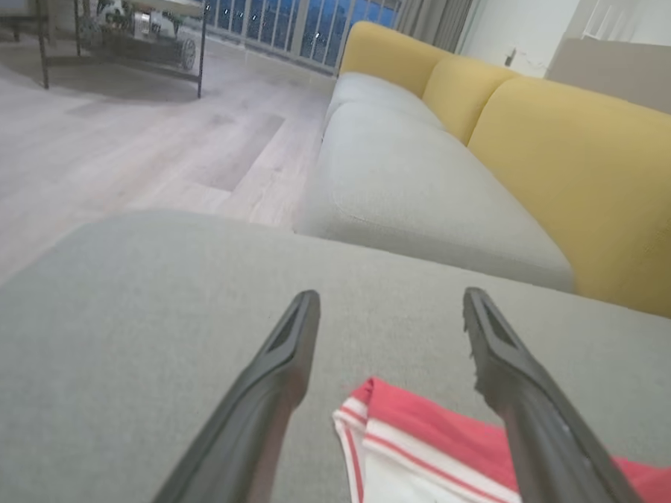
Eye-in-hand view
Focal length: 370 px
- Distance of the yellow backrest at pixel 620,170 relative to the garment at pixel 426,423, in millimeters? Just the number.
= 787
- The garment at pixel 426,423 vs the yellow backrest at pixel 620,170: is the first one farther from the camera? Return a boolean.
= False
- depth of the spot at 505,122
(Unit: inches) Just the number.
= 50.5
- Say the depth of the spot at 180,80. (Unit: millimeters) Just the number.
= 2436
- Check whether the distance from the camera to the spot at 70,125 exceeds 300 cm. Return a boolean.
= False
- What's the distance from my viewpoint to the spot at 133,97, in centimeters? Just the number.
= 190.3
